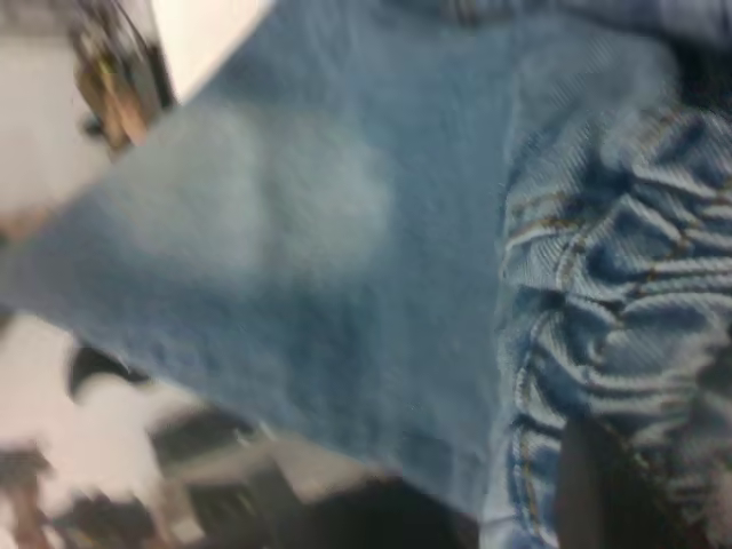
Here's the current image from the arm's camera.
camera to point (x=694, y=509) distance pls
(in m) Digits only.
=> 0.113
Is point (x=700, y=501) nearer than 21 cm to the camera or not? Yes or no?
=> yes
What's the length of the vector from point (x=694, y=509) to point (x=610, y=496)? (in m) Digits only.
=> 0.028
